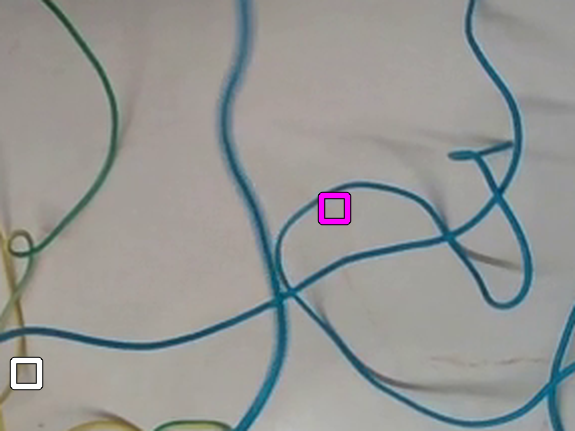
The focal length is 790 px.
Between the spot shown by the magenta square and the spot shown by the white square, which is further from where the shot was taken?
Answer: the spot shown by the white square
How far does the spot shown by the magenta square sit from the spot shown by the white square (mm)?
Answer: around 181 millimeters
